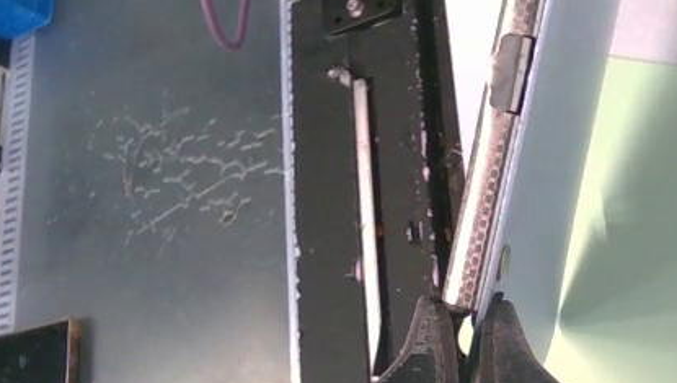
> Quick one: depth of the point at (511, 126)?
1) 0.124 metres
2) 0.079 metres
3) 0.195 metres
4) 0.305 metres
1
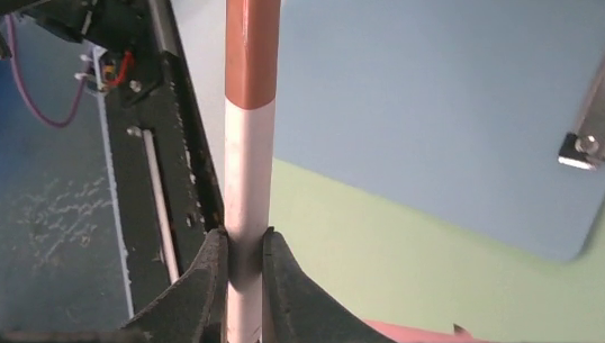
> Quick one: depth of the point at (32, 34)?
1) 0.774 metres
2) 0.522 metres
1
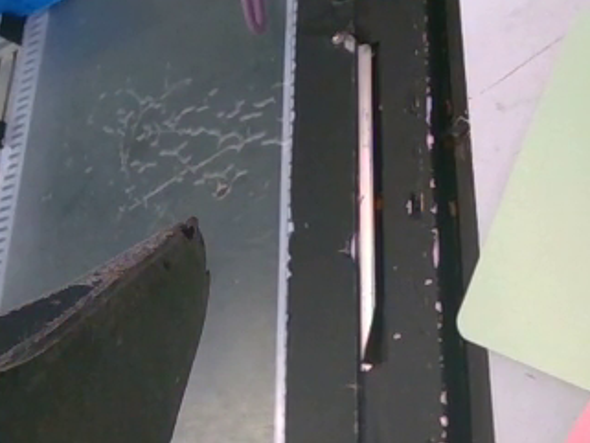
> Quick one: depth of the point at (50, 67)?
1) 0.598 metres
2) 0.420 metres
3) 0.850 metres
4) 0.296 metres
3
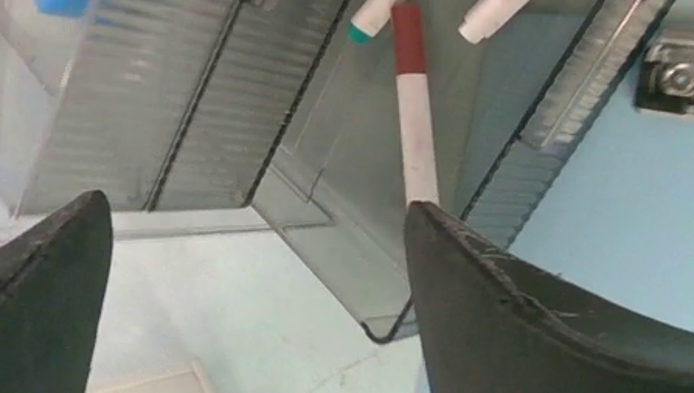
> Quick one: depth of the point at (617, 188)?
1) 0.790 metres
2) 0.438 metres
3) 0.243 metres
3
